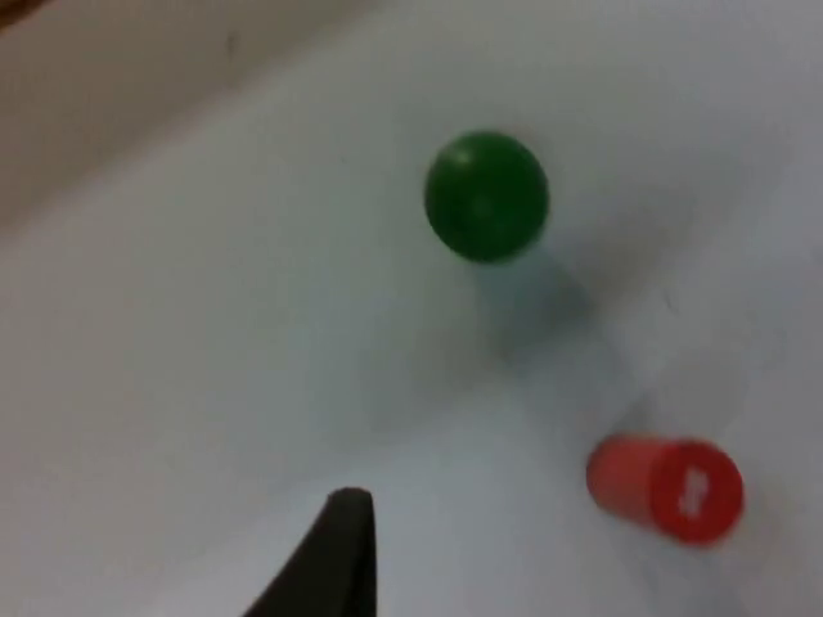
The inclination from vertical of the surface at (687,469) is 89°.
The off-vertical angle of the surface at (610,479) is 0°.
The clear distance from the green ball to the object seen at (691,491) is 70 mm.
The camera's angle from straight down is 11°.
